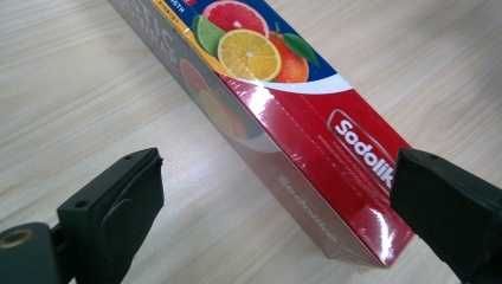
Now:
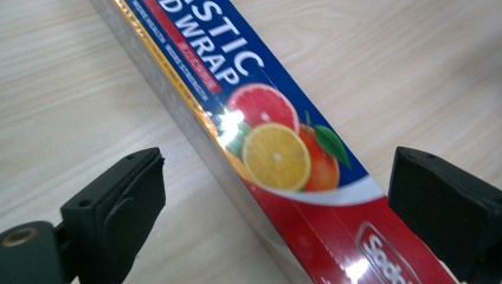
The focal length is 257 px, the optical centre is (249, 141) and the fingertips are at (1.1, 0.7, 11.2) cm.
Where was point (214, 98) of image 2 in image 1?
[190, 8]
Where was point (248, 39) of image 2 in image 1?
out of view
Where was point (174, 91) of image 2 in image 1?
[155, 11]
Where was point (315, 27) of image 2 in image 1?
out of view
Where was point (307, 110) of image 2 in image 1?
[277, 22]
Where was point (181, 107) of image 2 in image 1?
[162, 27]
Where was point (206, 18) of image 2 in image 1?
out of view
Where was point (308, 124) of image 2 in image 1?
[277, 32]
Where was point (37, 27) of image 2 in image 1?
out of view
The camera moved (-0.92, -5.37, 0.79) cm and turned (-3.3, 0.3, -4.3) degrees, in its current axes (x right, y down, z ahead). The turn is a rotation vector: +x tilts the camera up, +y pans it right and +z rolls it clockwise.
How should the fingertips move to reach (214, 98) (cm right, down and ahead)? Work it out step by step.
In image 1: (190, 8)
Lens distortion: small
Without the rotation = (190, 8) rotated by (3.3, -0.3, 4.3) degrees = (198, -16)
Parallax in y = -16 - 98 = -114 px
Pixels from centre = -16 - 141 = -157 px
Depth = (focal length · move down - pixels from centre · move ahead) / parallax = (257 · (-5.37) - (-157) · 0.79) / (-114) = (-1380.09 - (-124.03)) / (-114) = -1256.06 / (-114) = 11.0 cm
Right of the camera = (x - centre x) · depth / focal length = (214 - 249) · 11.0 / 257 = -1.5 cm
Down from the camera = (y - centre y) · depth / focal length = (98 - 141) · 11.0 / 257 = -1.8 cm
Offset = (right, down, depth) - fingertips = (-1.5, -1.8, 11.0) - (1.1, 0.7, 11.2) = (-2.6, -2.5, -0.2) cm
Between the fingers? no
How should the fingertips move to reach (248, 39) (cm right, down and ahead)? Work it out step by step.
In image 1: out of view, so can't triangulate
Depth by eye ≈ 12.4 cm
Right of the camera = (x - centre x) · depth / focal length = (248 - 249) · 12.4 / 257 = 0.0 cm
Down from the camera = (y - centre y) · depth / focal length = (39 - 141) · 12.4 / 257 = -4.9 cm
Offset = (right, down, depth) - fingertips = (0.0, -4.9, 12.4) - (1.1, 0.7, 11.2) = (-1.1, -5.6, 1.2) cm
Between the fingers? no
